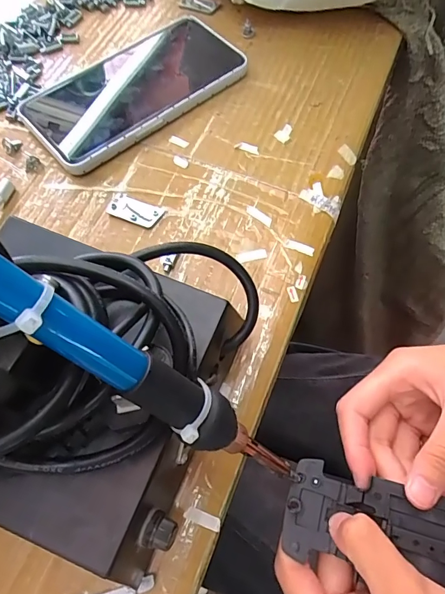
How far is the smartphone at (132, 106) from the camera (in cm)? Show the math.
Edge pixels: (43, 144), (223, 37)
Real span across the view ≈ 15.9 cm
Span in the image = sqrt((223 - 43)^2 + (144 - 37)^2) = 209 px
Focal length ≈ 410 px
Depth = focal length * real span / span in the image = 410 * 15.9 / 209 = 31.2 cm
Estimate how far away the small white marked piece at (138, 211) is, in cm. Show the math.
Edge pixels: (109, 202), (159, 220)
Real span across the view ≈ 3.5 cm
Span in the image = sqrt((159 - 109)^2 + (220 - 202)^2) = 53 px
Depth = focal length * real span / span in the image = 410 * 3.5 / 53 = 27.1 cm
